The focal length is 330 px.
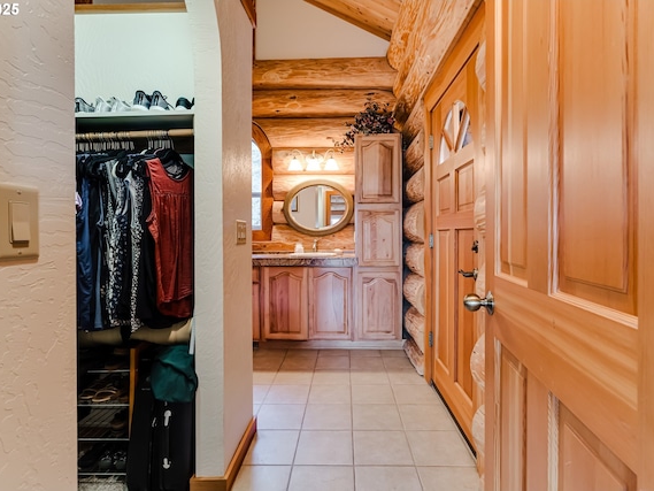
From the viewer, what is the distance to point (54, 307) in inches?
24.0

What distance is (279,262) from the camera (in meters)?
3.27

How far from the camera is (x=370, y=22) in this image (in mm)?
3373

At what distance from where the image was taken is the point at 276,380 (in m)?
2.66

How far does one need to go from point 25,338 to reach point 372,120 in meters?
3.24

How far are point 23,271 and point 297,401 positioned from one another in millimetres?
2056

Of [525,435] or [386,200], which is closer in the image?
[525,435]

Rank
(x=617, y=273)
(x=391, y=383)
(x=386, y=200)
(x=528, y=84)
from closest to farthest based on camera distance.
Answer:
(x=617, y=273) < (x=528, y=84) < (x=391, y=383) < (x=386, y=200)

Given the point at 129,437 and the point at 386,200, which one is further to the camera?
the point at 386,200

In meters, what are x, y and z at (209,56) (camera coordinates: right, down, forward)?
(-0.49, -0.78, 1.39)

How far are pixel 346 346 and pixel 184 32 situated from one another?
2807mm

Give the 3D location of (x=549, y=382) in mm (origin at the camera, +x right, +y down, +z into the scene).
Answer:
(419, 257, 612)

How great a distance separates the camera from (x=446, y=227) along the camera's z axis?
84.8 inches

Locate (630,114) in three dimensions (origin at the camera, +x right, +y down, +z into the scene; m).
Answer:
(0.40, -0.17, 0.43)

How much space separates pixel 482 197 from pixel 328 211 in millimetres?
2597

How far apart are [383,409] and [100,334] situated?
1.68 meters

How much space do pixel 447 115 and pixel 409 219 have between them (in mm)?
1074

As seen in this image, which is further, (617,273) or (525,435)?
(525,435)

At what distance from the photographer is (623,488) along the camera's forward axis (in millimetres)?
448

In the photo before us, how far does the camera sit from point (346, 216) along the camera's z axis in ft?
12.4

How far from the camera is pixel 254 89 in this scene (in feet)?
12.2

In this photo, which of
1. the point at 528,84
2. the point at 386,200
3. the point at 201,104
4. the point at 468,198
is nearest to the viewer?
the point at 528,84

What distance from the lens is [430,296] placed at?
2.52 m
